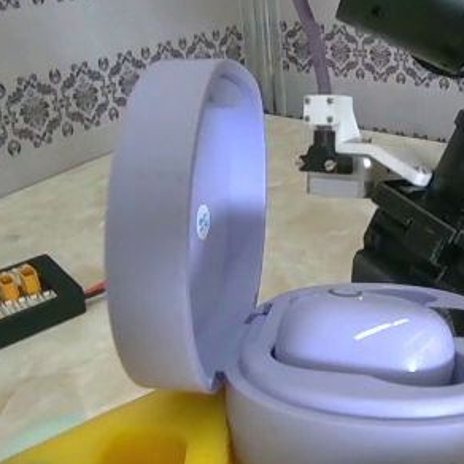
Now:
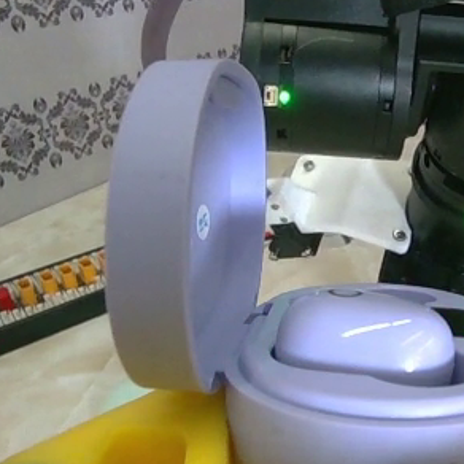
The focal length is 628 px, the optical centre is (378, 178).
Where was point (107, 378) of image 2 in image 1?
[3, 427]
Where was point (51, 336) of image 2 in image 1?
out of view
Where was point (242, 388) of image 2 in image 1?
on the gripper
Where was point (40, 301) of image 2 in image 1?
out of view
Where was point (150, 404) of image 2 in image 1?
on the gripper
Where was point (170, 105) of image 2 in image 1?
on the gripper
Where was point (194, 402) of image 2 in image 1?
on the gripper
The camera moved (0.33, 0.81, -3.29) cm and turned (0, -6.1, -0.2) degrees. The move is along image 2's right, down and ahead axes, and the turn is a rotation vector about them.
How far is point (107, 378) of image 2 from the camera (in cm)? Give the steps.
Match in image 1: (3, 427)
Lens distortion: too large to triangulate
Estimated depth ≈ 37.7 cm
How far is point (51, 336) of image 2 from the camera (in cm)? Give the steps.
Match in image 1: out of view, so can't triangulate
Estimated depth ≈ 41.9 cm
